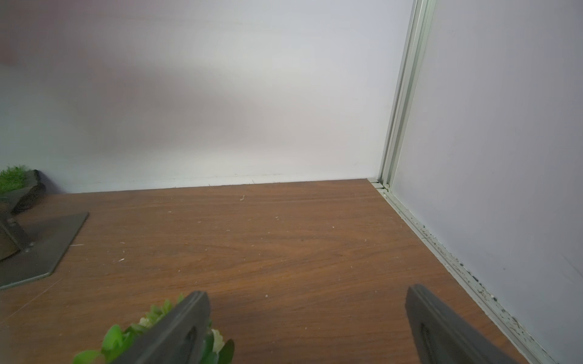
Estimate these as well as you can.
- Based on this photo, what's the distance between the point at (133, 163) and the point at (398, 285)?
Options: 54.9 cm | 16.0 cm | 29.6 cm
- 54.9 cm
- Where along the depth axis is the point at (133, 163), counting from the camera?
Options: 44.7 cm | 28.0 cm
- 44.7 cm
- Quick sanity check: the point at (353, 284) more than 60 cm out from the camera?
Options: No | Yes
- No
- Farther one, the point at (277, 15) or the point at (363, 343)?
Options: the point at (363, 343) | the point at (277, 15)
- the point at (277, 15)
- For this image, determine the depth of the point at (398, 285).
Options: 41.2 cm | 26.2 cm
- 26.2 cm
